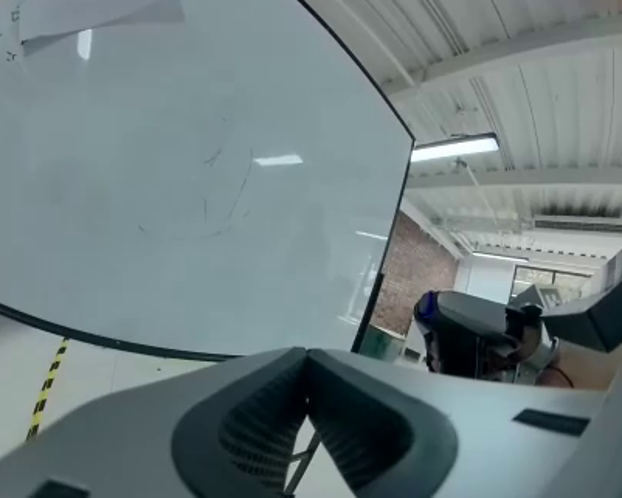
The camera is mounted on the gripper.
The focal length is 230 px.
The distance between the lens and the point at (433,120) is 215.5 cm.
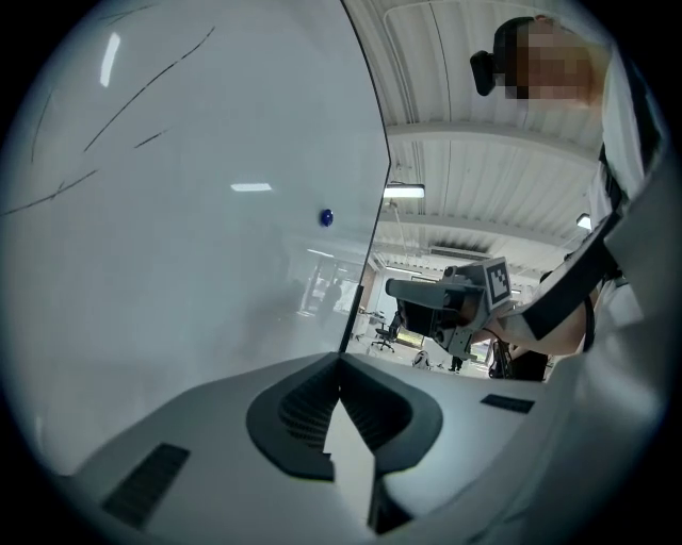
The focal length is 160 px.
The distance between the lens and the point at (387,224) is 380.1 cm.
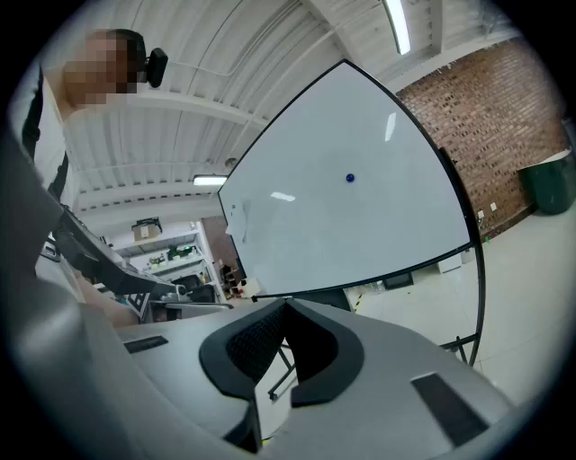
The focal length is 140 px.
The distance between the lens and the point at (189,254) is 202.4 cm.
